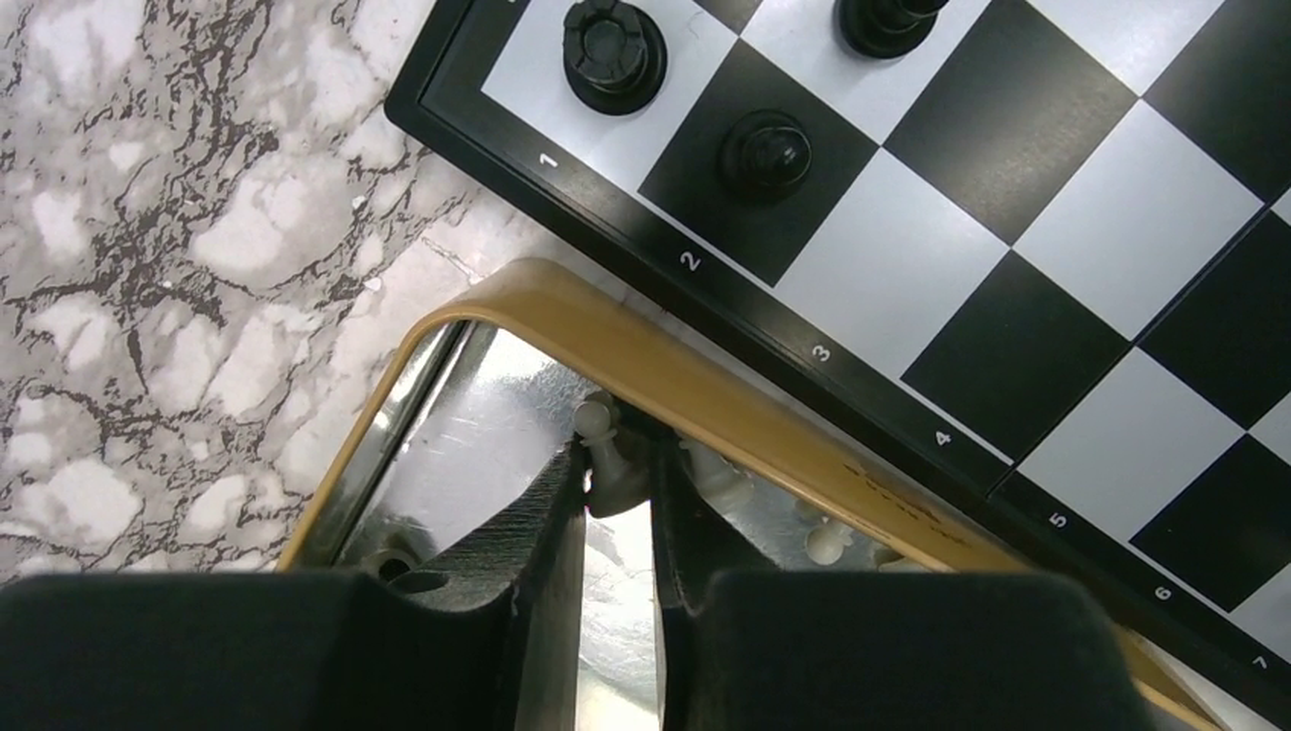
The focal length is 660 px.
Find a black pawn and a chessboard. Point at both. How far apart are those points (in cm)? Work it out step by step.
Black pawn: pixel (889, 34), depth ≈ 10.7 cm
Chessboard: pixel (947, 201), depth ≈ 11.9 cm
Gap across the image ≈ 2.9 cm
Depth gap = 11.9 - 10.7 = 1.2 cm
Distance = sqrt(gap across the image^2 + depth gap^2) = sqrt(2.9^2 + 1.2^2) = 3.1 cm
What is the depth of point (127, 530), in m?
0.166
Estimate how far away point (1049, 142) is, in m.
0.115
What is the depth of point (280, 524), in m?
0.164
